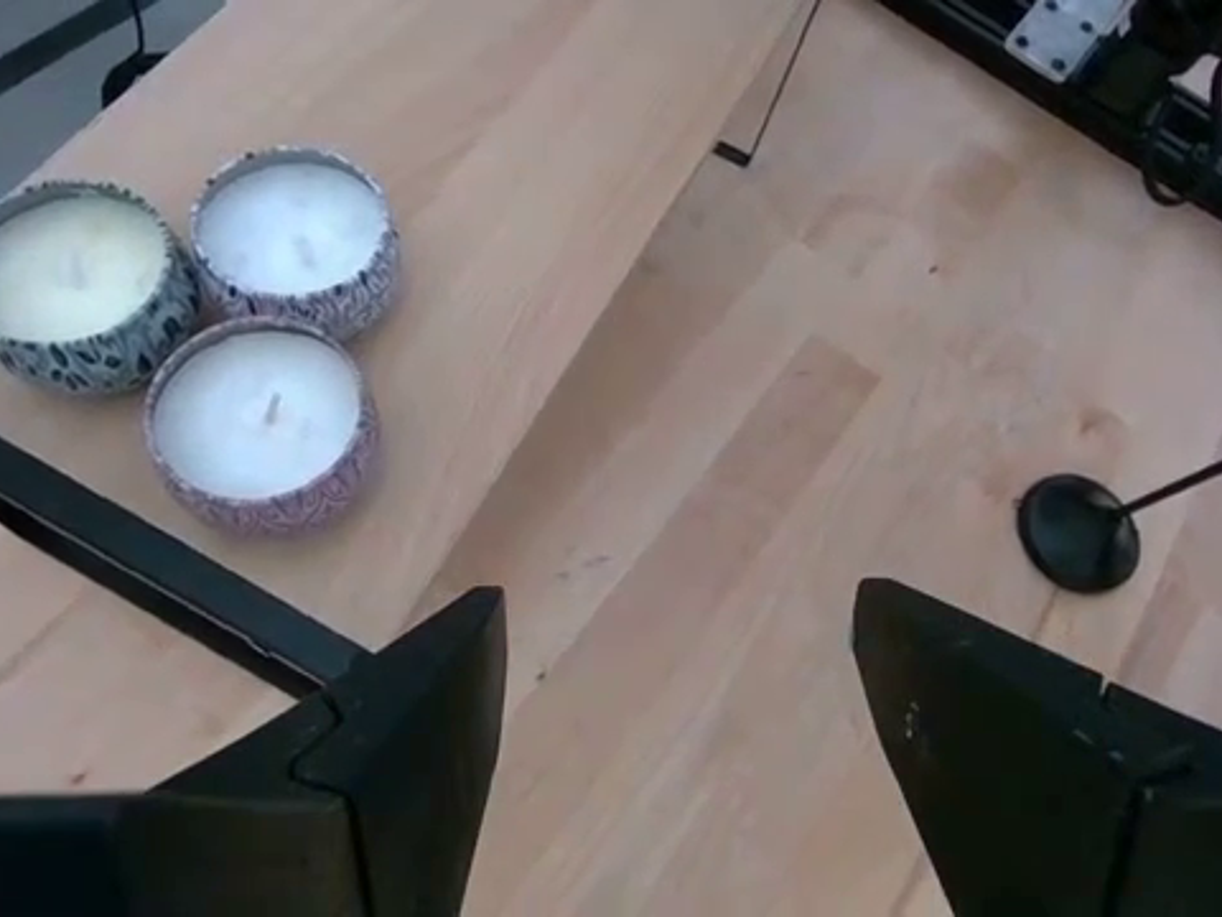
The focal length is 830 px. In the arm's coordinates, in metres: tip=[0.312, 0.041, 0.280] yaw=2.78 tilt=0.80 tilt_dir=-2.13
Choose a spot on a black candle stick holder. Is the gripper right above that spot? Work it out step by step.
Black candle stick holder: pixel (1078, 520)
Where the gripper would land: (498, 775)
Error right in the image ≈ 0.306 m
Error up in the image ≈ 0.132 m
Image right, in the arm's axes = (cos(yaw), sin(yaw)) = (cos(2.78), sin(2.78)) = (-0.935, 0.354)
Image up, in the arm's axes = (-sin(yaw), cos(yaw)) = (-0.354, -0.935)
Move = error right · image right + error up · image up = 0.306 · (-0.935, 0.354) + 0.132 · (-0.354, -0.935) = (-0.333, -0.015) m
Target = tip + move = (0.312, 0.041) + (-0.333, -0.015) = (-0.021, 0.026) m
Length of the move = √((-0.333)² + (-0.015)²) = 0.333 m
Lined up (within 0.02 m)? 0.333 ≥ 0.02, so no
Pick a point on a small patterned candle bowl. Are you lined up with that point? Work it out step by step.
Small patterned candle bowl: pixel (70, 266)
Where the gripper would land: (498, 775)
Error right in the image ≈ -0.145 m
Error up in the image ≈ 0.124 m
Image right, in the arm's axes = (cos(yaw), sin(yaw)) = (cos(2.78), sin(2.78)) = (-0.935, 0.354)
Image up, in the arm's axes = (-sin(yaw), cos(yaw)) = (-0.354, -0.935)
Move = error right · image right + error up · image up = -0.145 · (-0.935, 0.354) + 0.124 · (-0.354, -0.935) = (0.092, -0.167) m
Target = tip + move = (0.312, 0.041) + (0.092, -0.167) = (0.404, -0.126) m
Length of the move = √(0.092² + (-0.167)²) = 0.191 m
Lined up (within 0.02 m)? 0.191 ≥ 0.02, so no
